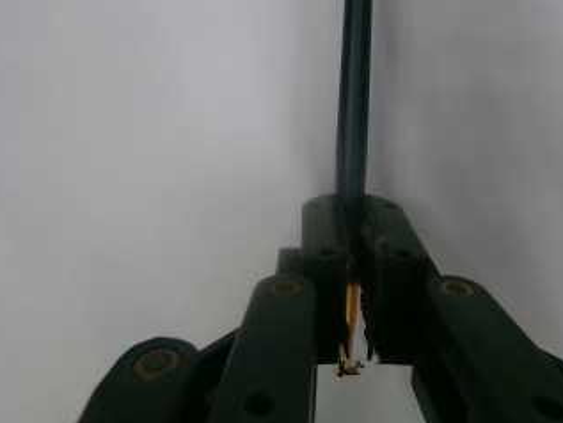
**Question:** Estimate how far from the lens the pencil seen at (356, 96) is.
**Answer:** From the viewpoint of this photo, the pencil seen at (356, 96) is 8.3 centimeters away.

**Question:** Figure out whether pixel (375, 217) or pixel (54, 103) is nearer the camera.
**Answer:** Measured from the camera, the closer of pixel (54, 103) and pixel (375, 217) is pixel (375, 217).

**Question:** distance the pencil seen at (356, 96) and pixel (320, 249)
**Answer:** Going straight from the pencil seen at (356, 96) to pixel (320, 249) covers 3.4 centimeters.

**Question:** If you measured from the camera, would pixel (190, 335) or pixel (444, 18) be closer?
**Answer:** From the camera's viewpoint, the closer of pixel (190, 335) and pixel (444, 18) is pixel (444, 18).

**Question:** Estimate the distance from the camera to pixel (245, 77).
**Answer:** Pixel (245, 77) lies at roughly 12.2 centimeters from the camera.

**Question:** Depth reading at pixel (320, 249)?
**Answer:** The camera depth at pixel (320, 249) is 7.7 centimeters.

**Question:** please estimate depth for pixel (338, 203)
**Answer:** The camera is separated from pixel (338, 203) by 9.1 centimeters.

